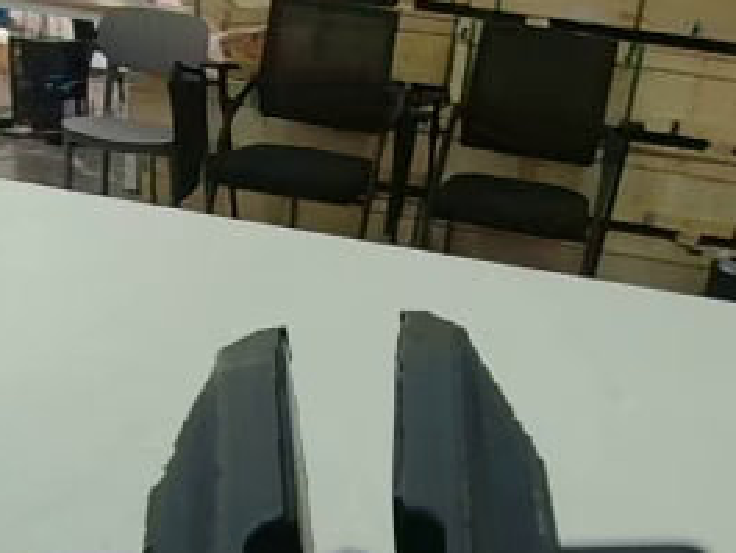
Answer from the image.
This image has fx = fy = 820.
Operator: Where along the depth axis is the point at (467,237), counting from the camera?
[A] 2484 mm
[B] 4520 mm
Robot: A
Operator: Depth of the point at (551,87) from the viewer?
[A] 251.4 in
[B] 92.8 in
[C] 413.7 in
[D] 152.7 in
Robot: B
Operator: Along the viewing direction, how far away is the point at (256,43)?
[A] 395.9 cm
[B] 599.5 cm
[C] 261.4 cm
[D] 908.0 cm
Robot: C
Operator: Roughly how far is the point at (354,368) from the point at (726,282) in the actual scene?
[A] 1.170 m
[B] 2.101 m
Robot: B
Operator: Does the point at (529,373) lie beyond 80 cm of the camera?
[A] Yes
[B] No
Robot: B
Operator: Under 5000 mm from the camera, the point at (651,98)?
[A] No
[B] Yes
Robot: B
